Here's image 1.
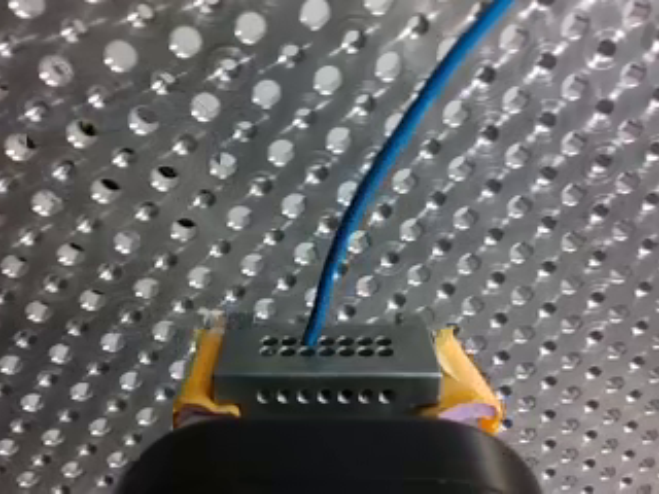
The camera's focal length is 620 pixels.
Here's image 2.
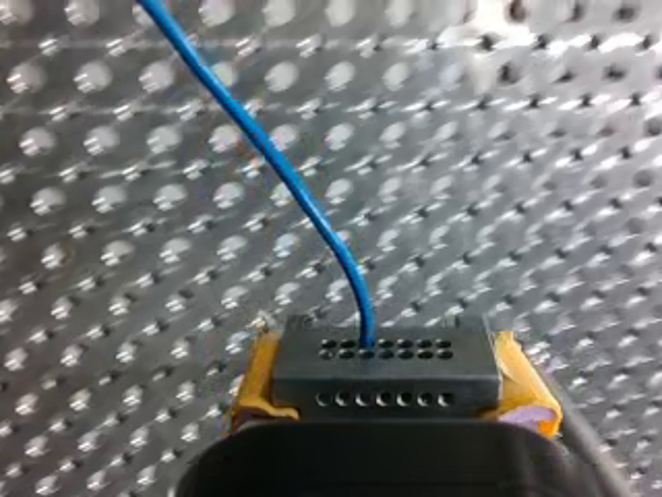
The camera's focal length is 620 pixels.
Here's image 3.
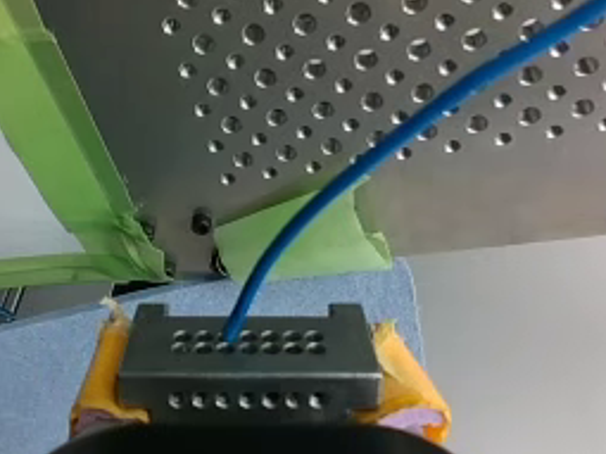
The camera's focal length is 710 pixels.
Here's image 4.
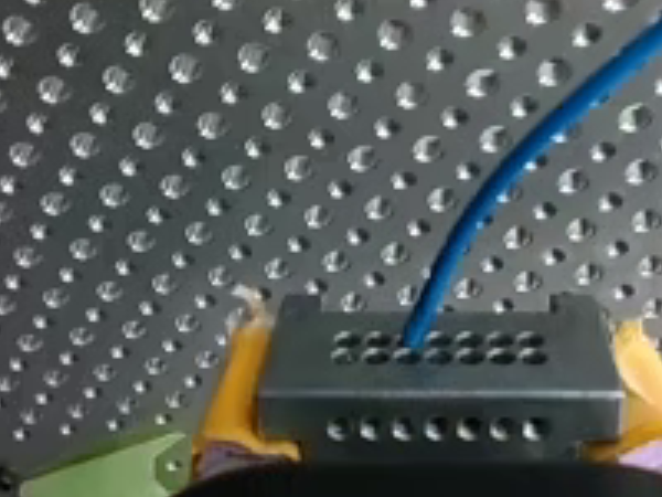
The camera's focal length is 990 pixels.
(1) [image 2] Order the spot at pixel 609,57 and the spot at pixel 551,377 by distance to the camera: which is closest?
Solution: the spot at pixel 609,57
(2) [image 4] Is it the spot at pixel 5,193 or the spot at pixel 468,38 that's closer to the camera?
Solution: the spot at pixel 468,38
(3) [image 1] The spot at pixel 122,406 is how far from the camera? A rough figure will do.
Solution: 10 inches
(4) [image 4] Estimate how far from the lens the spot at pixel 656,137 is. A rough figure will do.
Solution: 11 inches
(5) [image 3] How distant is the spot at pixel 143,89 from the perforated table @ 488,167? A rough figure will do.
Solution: 6 inches
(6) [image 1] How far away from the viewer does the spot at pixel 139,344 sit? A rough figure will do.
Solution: 9 inches
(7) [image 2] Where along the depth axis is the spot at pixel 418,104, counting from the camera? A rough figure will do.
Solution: 9 inches
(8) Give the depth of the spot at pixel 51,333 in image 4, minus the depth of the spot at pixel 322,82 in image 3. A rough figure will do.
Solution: 3 inches
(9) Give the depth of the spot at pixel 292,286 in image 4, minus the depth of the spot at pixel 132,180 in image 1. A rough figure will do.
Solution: 5 inches
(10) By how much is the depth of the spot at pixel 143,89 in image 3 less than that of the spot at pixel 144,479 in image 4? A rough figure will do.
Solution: 4 inches
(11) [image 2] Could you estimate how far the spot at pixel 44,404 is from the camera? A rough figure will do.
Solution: 10 inches
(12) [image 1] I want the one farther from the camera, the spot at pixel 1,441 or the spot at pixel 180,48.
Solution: the spot at pixel 1,441
